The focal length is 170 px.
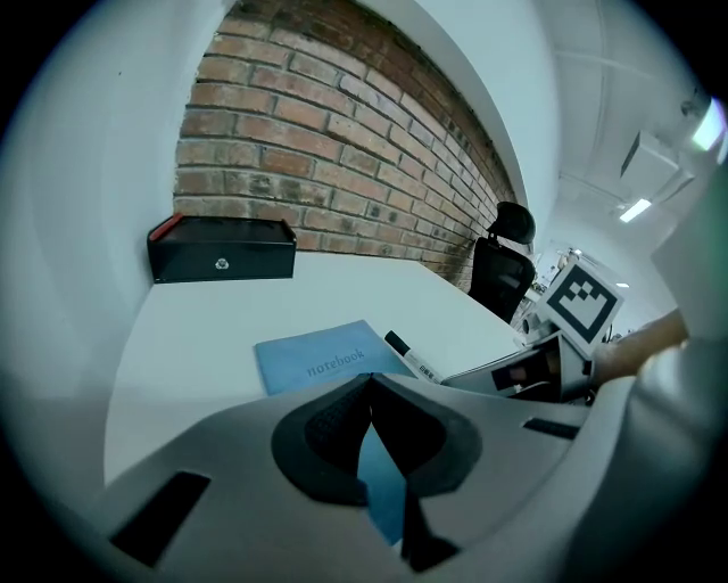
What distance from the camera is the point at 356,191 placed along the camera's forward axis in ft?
1.43

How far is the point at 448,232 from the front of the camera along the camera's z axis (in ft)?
2.60

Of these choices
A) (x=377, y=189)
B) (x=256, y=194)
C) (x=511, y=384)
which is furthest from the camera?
(x=377, y=189)

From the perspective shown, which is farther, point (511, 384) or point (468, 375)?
point (468, 375)

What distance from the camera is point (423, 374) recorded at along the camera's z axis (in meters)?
0.20

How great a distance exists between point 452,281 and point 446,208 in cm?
59.3

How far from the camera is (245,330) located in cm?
18.0

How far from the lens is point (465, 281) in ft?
4.28

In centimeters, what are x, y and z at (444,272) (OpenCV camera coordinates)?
(46.7, -10.1, 98.4)

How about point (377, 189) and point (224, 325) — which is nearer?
point (224, 325)

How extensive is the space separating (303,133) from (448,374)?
20.98 inches

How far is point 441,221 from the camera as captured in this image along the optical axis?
2.339ft

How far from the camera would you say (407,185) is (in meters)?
0.51

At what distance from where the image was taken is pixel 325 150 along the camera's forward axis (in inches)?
13.14

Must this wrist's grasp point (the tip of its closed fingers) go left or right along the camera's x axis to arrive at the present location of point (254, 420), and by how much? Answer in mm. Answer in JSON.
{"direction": "left", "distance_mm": 49}

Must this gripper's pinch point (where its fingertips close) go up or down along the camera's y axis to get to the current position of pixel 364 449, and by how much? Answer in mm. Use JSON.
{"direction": "down", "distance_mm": 77}

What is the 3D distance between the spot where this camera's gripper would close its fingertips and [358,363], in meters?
0.09

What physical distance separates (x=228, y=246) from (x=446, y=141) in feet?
2.45

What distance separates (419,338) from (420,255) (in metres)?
0.56

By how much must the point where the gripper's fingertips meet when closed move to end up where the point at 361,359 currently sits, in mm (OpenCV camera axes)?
(-14, 29, 83)

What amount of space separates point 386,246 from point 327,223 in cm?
24.6

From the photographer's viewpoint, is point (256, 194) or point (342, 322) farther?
point (256, 194)

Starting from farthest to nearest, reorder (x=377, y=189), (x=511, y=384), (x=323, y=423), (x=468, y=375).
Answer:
(x=377, y=189) > (x=468, y=375) > (x=511, y=384) > (x=323, y=423)

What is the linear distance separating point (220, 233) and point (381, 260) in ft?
1.53

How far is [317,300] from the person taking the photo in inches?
11.14

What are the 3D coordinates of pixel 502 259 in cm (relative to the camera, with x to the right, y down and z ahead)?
(69.2, -15.6, 74.1)

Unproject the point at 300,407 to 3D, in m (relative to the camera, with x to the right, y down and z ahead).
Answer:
(-0.027, 0.049, 0.061)
